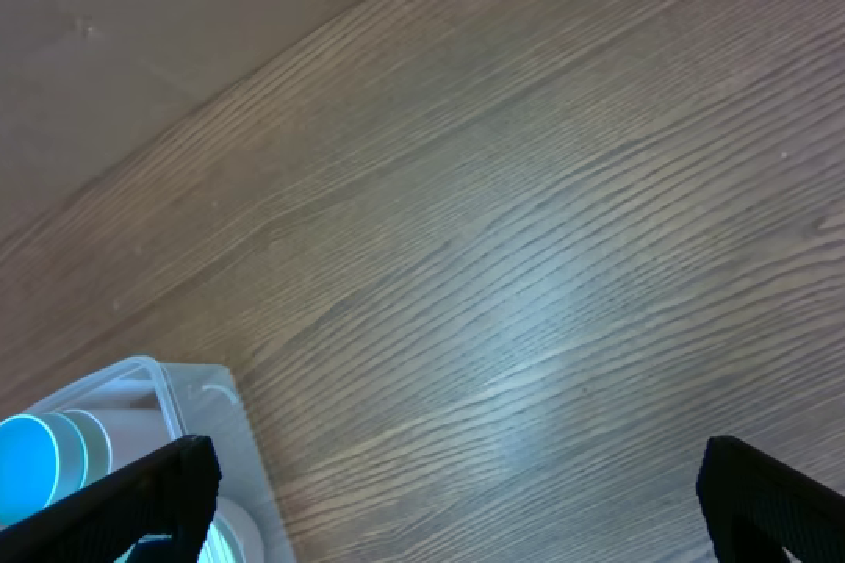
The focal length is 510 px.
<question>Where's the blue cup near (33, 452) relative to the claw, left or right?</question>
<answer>Left</answer>
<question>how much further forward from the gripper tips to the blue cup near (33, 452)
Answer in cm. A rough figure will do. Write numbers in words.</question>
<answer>Twenty centimetres</answer>
